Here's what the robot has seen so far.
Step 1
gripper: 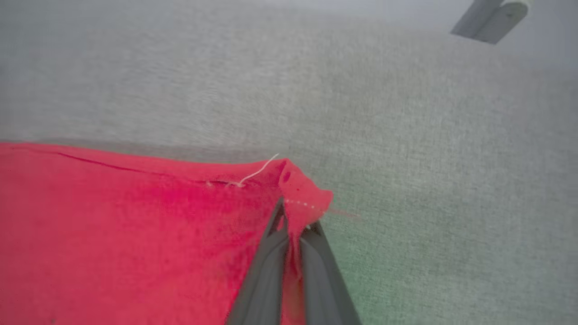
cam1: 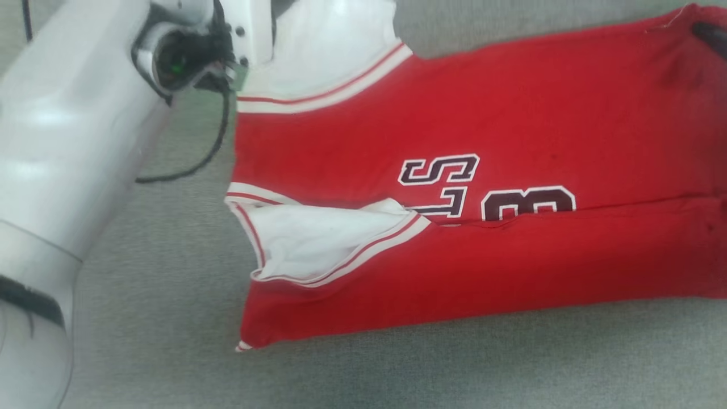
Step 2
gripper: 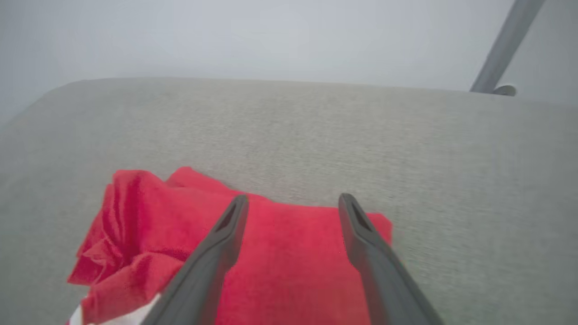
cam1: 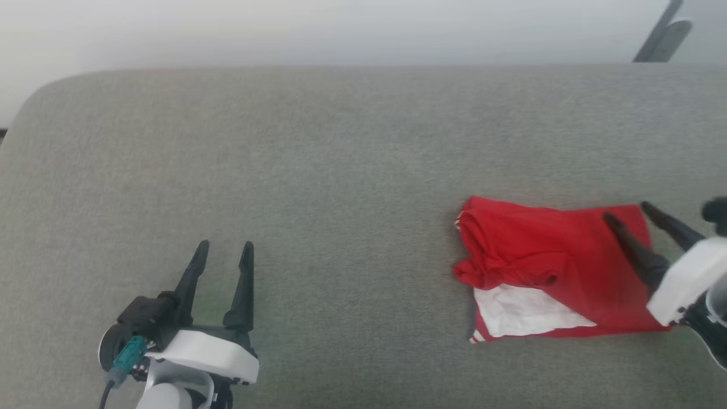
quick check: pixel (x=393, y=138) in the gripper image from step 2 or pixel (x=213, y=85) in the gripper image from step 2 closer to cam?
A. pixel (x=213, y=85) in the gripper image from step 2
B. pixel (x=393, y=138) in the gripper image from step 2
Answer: B. pixel (x=393, y=138) in the gripper image from step 2
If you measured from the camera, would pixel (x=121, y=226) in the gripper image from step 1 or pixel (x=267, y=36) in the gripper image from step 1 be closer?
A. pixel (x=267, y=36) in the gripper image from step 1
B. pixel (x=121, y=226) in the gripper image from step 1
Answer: B. pixel (x=121, y=226) in the gripper image from step 1
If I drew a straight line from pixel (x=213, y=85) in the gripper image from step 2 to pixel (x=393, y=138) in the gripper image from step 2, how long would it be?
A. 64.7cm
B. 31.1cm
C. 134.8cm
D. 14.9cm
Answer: B. 31.1cm
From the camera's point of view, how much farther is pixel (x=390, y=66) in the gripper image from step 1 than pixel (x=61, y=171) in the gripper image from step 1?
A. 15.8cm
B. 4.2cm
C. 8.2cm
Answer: B. 4.2cm
